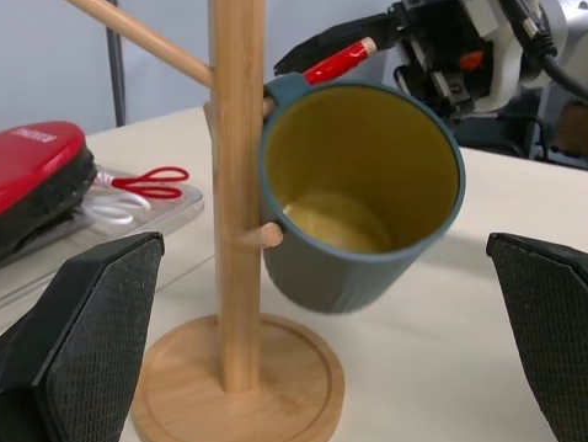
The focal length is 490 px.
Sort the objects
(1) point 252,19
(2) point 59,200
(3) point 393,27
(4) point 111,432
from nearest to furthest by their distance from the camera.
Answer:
(4) point 111,432
(1) point 252,19
(3) point 393,27
(2) point 59,200

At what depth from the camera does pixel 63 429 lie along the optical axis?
0.060m

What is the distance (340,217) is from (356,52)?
85 mm

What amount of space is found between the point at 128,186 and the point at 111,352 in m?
0.478

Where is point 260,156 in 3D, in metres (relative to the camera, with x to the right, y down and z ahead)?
(-0.014, -0.026, 0.194)

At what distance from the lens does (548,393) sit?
3.22 inches

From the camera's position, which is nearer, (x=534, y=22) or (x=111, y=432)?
(x=111, y=432)

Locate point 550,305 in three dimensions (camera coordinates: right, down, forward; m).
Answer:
(0.043, 0.014, 0.081)

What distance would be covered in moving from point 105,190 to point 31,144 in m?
0.095

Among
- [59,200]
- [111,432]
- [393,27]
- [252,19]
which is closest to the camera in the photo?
[111,432]

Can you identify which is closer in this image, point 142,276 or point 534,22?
point 142,276

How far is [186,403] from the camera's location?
0.270 m

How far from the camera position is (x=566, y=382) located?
3.01 inches

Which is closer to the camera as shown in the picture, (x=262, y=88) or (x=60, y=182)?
(x=262, y=88)

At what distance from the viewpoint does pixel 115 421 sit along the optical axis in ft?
0.241

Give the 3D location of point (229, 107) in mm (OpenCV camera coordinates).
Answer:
(-27, -47, 202)

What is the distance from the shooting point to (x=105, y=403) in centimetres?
7.1

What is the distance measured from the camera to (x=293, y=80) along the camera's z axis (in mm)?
212

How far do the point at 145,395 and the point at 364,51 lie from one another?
21.9cm

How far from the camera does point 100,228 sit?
0.461 meters

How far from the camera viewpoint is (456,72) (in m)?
0.261

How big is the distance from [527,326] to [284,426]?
19.9 cm

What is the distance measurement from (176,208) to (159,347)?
22.0 cm
